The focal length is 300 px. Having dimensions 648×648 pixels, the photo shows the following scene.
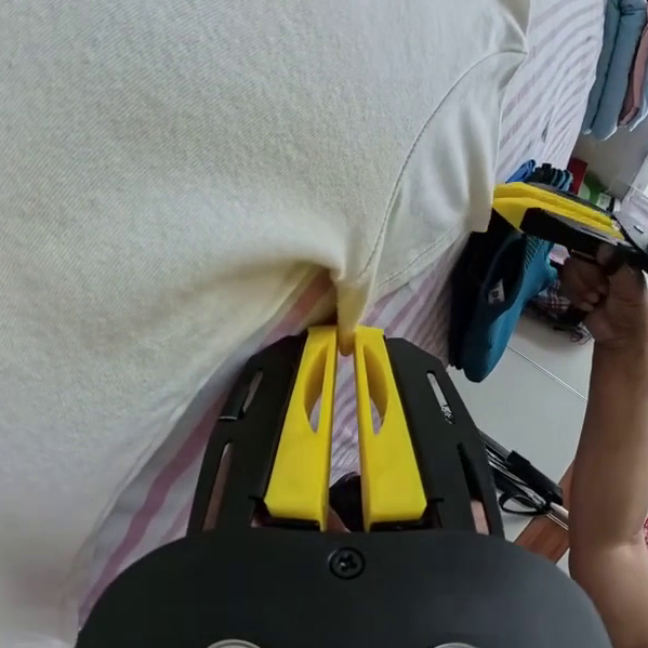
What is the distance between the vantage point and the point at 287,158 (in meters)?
0.095

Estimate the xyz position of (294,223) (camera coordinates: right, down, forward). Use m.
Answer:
(-0.011, -0.037, 0.109)

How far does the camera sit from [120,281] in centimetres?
7.8

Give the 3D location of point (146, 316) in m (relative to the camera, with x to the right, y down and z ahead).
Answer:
(-0.058, -0.003, 0.090)

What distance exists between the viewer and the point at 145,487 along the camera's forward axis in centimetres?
13.5

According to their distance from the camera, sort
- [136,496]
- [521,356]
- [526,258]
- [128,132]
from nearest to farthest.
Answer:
1. [128,132]
2. [136,496]
3. [526,258]
4. [521,356]

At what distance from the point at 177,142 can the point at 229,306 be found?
62 millimetres

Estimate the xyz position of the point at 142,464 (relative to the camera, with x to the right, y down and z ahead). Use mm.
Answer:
(-86, 66, 120)

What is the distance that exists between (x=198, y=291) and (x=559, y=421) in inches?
58.97

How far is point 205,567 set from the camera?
0.144ft

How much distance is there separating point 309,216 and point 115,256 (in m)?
0.071

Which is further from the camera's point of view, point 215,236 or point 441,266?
point 441,266

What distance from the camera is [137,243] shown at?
0.252 feet

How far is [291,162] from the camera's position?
0.097m

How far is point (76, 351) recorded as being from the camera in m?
0.077

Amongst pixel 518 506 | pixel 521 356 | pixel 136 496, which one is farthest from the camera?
pixel 521 356

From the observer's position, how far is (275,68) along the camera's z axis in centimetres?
7.4

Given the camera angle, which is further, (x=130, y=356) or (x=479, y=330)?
(x=479, y=330)

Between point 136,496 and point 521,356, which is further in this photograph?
point 521,356

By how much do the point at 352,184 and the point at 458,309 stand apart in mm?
324

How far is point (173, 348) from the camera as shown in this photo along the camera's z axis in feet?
0.345

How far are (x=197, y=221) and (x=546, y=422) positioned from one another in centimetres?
148.3

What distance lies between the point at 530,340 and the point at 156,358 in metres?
1.503
